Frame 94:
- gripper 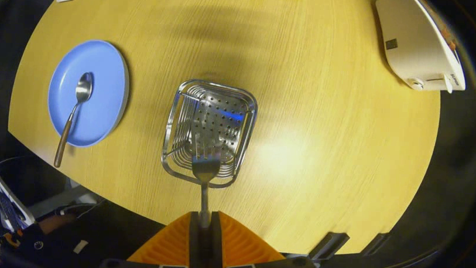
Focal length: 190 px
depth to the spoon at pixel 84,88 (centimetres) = 25.1
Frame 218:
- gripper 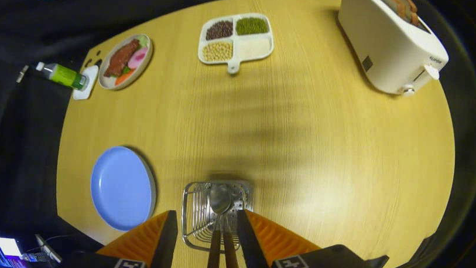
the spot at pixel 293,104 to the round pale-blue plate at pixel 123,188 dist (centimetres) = 38.6
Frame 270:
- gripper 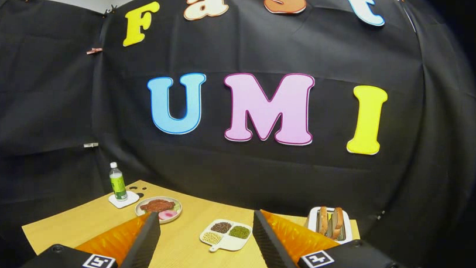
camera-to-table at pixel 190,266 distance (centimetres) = 40.8
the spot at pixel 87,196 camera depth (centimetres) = 93.4
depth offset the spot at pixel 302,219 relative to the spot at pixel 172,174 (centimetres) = -24.8
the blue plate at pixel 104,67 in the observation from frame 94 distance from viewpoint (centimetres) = 25.3
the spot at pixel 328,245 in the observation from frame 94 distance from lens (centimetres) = 26.5
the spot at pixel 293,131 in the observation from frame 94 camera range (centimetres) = 26.2
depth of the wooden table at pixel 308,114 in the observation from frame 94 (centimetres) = 25.8
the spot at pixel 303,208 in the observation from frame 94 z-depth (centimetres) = 27.2
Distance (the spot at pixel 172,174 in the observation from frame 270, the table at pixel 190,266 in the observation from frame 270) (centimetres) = 61.8
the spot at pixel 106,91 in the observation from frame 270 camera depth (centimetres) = 98.7
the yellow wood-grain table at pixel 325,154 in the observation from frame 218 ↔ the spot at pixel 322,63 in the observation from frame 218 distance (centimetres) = 17.8
